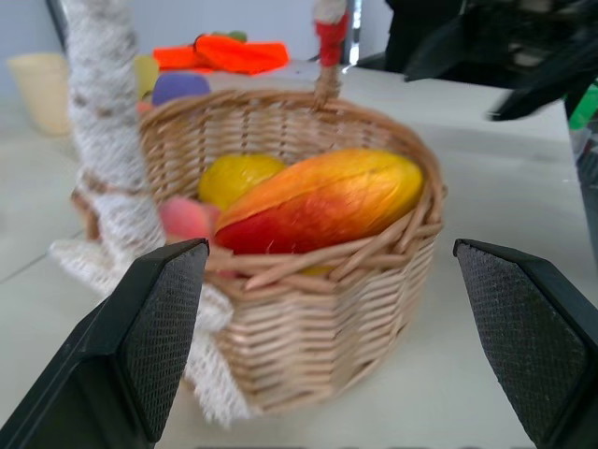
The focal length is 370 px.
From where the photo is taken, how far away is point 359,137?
273mm

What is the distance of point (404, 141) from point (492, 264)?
16.5 cm

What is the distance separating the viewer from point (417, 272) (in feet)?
0.604

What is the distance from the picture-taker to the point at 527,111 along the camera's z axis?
178 millimetres

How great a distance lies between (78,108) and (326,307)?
10.6cm

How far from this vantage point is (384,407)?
7.61 inches

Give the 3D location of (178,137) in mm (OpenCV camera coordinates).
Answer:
(-86, -62, 265)

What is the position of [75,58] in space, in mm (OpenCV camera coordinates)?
(-59, -44, 97)

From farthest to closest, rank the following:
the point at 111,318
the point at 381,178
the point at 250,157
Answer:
the point at 250,157, the point at 381,178, the point at 111,318

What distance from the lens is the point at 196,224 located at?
207 millimetres

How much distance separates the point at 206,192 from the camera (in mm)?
276

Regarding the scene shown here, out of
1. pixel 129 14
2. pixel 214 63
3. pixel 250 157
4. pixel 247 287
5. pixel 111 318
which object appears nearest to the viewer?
pixel 111 318

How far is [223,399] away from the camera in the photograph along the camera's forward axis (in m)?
0.163

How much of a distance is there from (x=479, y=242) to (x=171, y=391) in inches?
3.22

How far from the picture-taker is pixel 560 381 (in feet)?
0.206

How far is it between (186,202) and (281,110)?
11.6 centimetres

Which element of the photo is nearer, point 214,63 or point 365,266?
point 365,266

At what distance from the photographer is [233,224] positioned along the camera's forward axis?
19.3 cm

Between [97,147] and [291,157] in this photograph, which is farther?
[291,157]

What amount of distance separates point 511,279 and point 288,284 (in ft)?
0.250

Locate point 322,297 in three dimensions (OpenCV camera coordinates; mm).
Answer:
(9, 28, 142)

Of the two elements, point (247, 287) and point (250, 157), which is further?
point (250, 157)
